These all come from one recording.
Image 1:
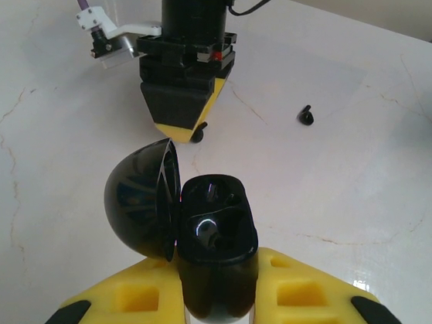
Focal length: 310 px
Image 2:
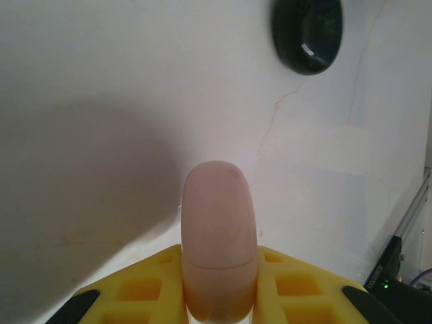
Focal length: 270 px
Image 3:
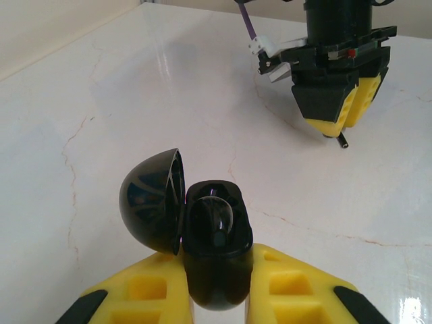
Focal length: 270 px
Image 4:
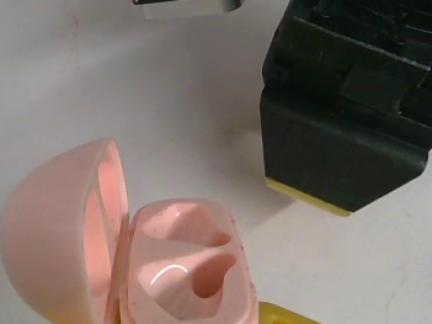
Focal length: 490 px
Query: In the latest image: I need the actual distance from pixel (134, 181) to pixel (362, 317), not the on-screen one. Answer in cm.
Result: Roughly 11.5 cm
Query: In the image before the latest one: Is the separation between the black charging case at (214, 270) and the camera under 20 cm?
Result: Yes
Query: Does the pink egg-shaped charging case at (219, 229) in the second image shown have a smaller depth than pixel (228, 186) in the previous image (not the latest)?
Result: Yes
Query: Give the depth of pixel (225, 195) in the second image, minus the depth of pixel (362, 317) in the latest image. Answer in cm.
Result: -14.5 cm
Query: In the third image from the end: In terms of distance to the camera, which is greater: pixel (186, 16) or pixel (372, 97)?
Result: Pixel (372, 97)
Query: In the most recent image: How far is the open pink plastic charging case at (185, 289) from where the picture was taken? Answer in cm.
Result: Roughly 8.0 cm
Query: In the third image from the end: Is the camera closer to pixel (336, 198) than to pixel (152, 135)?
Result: No
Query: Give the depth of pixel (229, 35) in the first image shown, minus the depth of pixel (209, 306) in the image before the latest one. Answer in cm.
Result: 21.6 cm
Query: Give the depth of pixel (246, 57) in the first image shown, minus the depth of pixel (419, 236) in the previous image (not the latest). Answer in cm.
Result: 20.1 cm
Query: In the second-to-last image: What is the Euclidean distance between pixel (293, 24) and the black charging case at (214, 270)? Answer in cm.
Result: Roughly 57.4 cm
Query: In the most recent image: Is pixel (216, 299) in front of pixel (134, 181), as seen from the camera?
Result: Yes
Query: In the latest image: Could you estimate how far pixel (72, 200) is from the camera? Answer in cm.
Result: Roughly 6.7 cm
